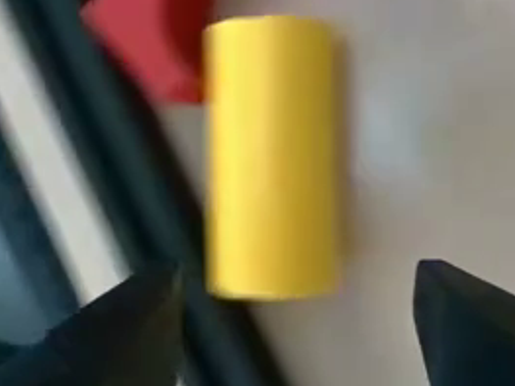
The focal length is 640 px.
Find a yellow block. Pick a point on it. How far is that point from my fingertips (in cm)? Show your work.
Where the fingertips would meet: at (297, 281), depth ≈ 11.0 cm
Yellow block: at (273, 155), depth ≈ 13.5 cm
Ahead = object depth - fingertip depth = 13.5 - 11.0 = 2.5 cm
Right of the fingertips ≈ -0.3 cm
Down from the fingertips ≈ -2.2 cm
Straight-line distance = sqrt(ahead^2 + right^2 + down^2) = sqrt(2.5^2 + (-0.3)^2 + (-2.2)^2) = 3.3 cm
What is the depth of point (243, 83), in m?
0.14
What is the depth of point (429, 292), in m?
0.09
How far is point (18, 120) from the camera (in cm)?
17.7
